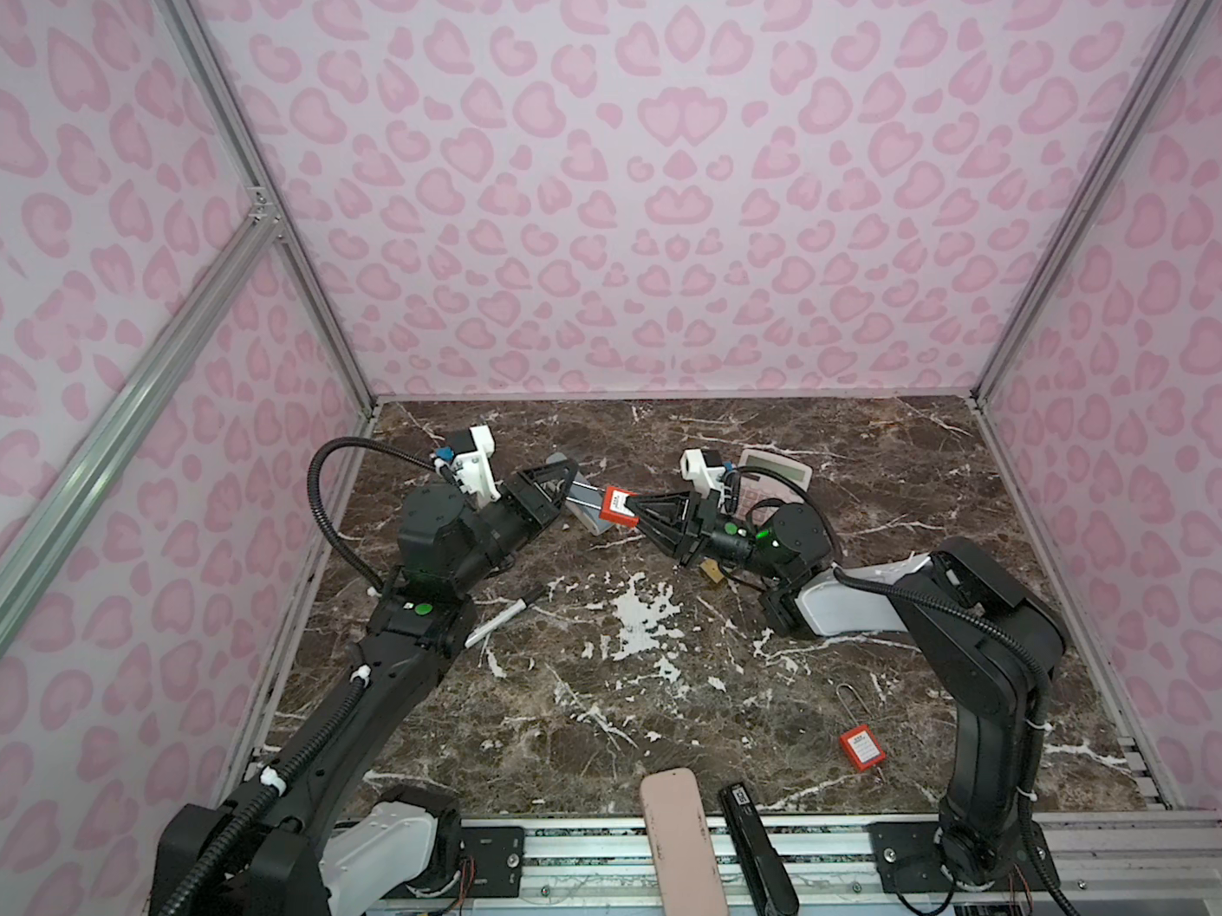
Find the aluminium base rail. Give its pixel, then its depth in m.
(1173, 874), 0.740 m
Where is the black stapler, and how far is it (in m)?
(770, 878), 0.704 m
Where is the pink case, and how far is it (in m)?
(692, 900), 0.702 m
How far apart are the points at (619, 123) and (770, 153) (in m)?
0.220
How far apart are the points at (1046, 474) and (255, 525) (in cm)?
126.7
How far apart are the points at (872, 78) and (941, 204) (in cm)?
22.9
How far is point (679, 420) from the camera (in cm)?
119.7
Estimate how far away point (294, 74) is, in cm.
83.5
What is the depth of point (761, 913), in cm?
70.8
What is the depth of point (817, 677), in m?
0.890
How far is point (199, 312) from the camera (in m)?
0.782
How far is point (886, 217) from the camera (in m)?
1.002
